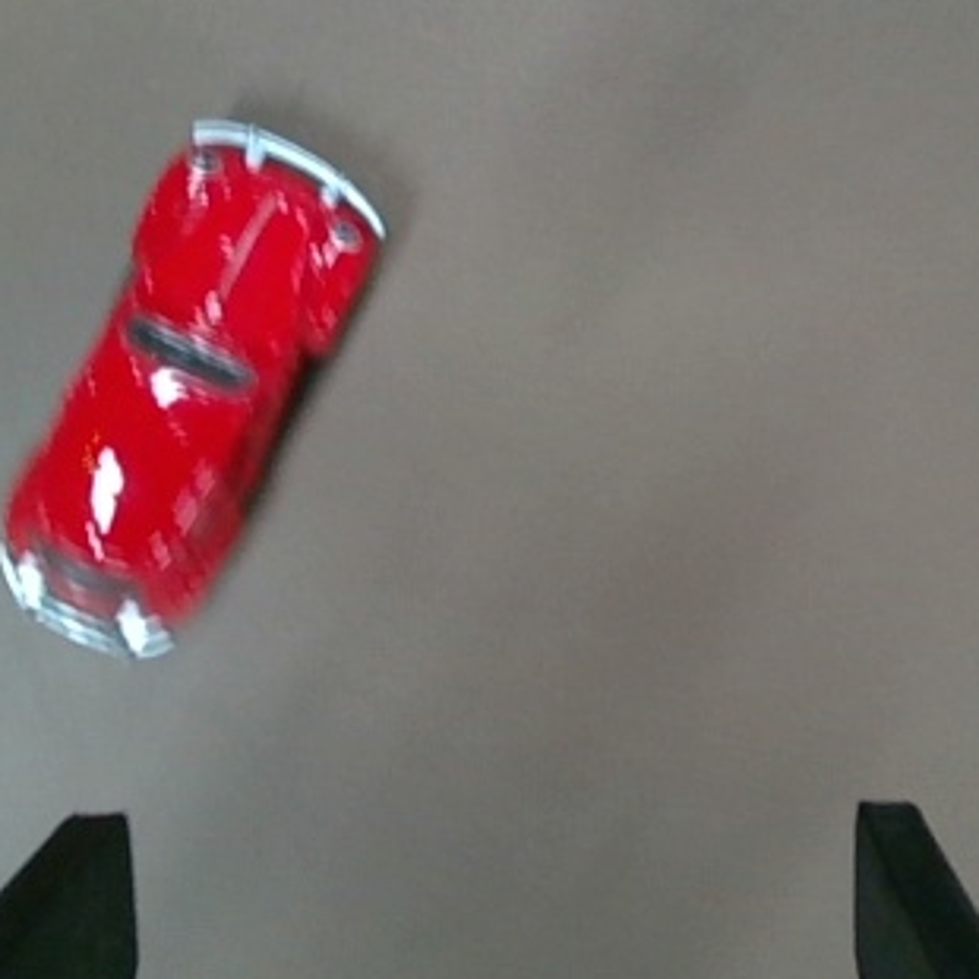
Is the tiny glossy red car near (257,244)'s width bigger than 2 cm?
yes
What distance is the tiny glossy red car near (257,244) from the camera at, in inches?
9.6 in
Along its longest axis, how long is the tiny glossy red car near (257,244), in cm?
12.1 cm
